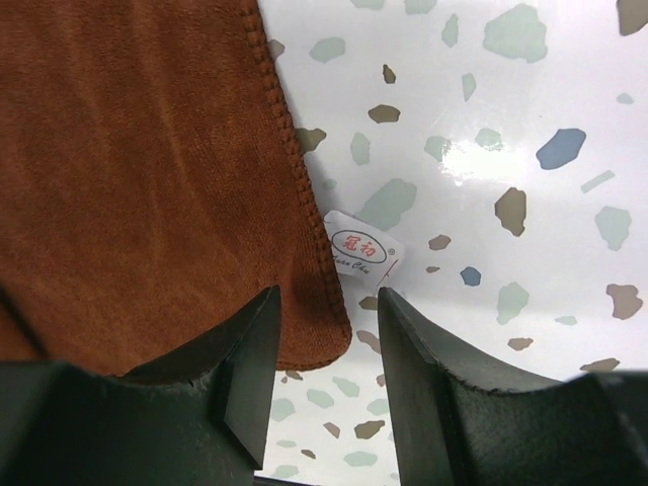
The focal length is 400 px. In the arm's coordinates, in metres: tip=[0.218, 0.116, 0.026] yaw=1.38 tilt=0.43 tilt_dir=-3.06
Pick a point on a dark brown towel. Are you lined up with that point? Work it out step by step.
Dark brown towel: pixel (158, 203)
Going straight down, the gripper lands at: (332, 281)
Gap right in the image ≈ -0.072 m
Gap up in the image ≈ 0.029 m
Image right, in the arm's axes = (cos(yaw), sin(yaw)) = (cos(1.38), sin(1.38)) = (0.190, 0.982)
Image up, in the arm's axes = (-sin(yaw), cos(yaw)) = (-0.982, 0.190)
Move = gap right × image right + gap up × image up = -0.072 × (0.190, 0.982) + 0.029 × (-0.982, 0.190) = (-0.042, -0.065) m
Target = tip + move = (0.218, 0.116) + (-0.042, -0.065) = (0.176, 0.051) m
Length of the move = √((-0.042)² + (-0.065)²) = 0.077 m
Lined up (within 0.02 m)? 0.077 ≥ 0.02, so no
